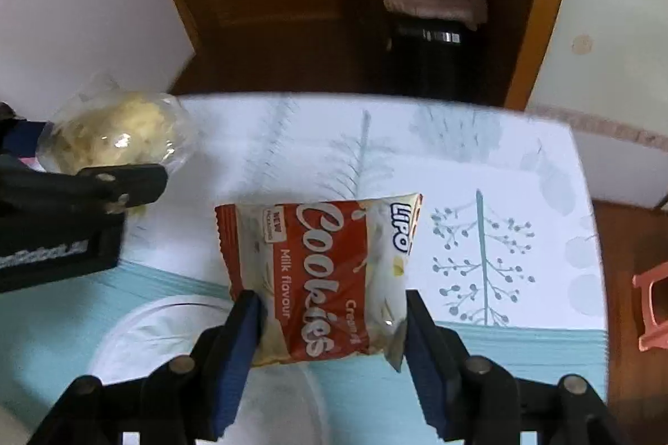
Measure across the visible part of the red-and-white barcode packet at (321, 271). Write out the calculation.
True size ≈ 5.4 cm
Opposite edges: (318, 202), (327, 359)
Apparent size = √((327 − 318)² + (359 − 202)²) = 157 px
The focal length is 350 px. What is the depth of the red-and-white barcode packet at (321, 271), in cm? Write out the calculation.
Depth = focal length × true size / apparent size = 350 × 5.4 / 157 = 12.0 cm
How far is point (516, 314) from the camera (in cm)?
20.3
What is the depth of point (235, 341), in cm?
8.4
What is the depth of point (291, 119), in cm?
31.5
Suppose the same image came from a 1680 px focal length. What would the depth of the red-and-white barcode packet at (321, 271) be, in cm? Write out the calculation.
Depth = focal length × true size / apparent size = 1680 × 5.4 / 157 = 57.8 cm
